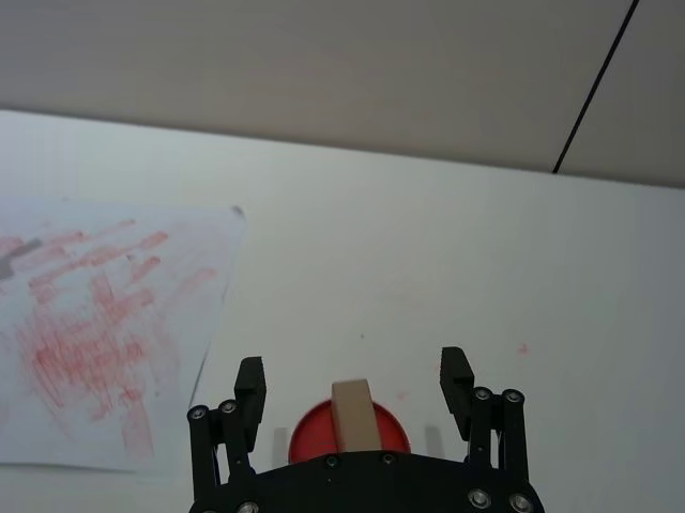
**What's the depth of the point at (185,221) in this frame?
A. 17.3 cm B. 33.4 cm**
B.

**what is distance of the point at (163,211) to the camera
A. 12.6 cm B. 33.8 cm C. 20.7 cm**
B.

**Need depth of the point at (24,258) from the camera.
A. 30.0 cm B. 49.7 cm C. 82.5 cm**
A.

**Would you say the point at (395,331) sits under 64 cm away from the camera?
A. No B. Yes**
B.

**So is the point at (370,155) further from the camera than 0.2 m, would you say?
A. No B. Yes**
B.

